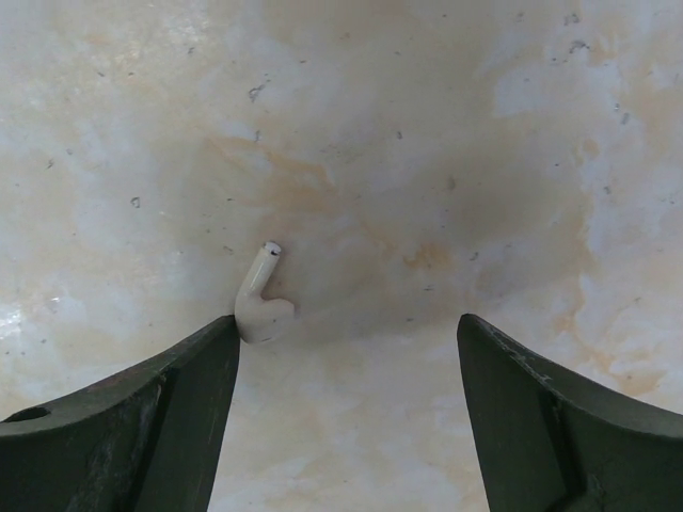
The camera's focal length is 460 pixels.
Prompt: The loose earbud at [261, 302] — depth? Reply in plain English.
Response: From where the picture was taken, the loose earbud at [261, 302] is about 5.9 in away.

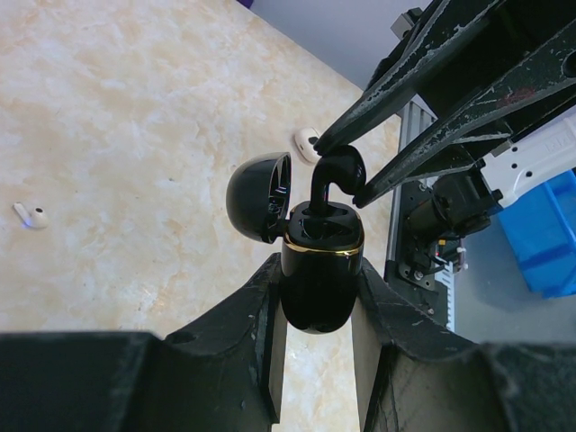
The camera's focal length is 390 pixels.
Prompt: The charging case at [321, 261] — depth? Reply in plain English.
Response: From where the picture was taken, the charging case at [321, 261] is about 4.4 in away.

